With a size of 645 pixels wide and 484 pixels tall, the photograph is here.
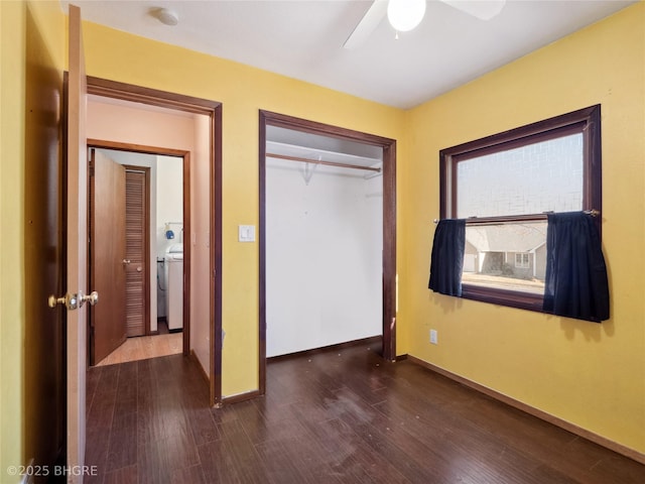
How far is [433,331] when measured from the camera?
2814 millimetres

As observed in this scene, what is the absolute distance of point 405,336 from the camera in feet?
10.1

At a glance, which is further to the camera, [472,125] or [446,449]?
[472,125]

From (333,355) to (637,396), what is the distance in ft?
7.36

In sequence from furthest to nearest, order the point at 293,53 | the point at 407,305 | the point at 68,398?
the point at 407,305 > the point at 293,53 > the point at 68,398

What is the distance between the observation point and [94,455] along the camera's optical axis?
168cm

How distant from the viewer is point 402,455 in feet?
5.56

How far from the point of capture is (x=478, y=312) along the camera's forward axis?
8.04 ft

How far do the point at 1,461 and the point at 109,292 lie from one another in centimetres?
257

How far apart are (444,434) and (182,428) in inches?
63.2

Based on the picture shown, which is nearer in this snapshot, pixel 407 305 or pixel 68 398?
pixel 68 398

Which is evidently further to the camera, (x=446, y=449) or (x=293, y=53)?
(x=293, y=53)

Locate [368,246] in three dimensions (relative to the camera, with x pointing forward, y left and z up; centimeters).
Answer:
(367, -54, -5)

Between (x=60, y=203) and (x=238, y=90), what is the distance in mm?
1327

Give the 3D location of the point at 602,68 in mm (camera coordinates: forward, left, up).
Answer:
(1778, -1595, 992)

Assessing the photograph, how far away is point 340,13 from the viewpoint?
5.65 ft

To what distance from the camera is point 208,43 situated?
6.62 ft

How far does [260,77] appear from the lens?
233 centimetres

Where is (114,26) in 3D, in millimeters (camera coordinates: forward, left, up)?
(1852, 1236, 1278)

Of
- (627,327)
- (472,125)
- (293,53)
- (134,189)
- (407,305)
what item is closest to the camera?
(627,327)

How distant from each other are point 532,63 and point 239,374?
9.72ft

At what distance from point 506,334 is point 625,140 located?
138 centimetres

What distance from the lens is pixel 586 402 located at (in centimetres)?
185
